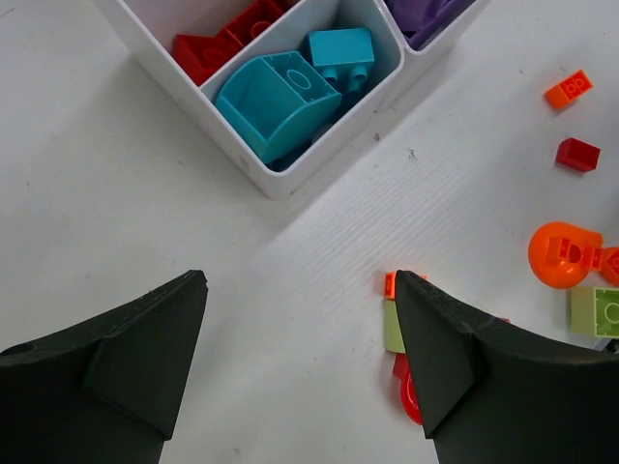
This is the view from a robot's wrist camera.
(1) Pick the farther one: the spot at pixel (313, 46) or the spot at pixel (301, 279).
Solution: the spot at pixel (301, 279)
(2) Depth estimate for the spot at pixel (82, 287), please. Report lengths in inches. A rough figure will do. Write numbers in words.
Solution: nine inches
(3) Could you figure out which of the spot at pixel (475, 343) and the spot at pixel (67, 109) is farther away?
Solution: the spot at pixel (67, 109)
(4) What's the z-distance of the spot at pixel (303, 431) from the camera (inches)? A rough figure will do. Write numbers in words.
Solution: nine inches
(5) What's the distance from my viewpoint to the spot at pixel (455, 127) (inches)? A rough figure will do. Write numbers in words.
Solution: eleven inches
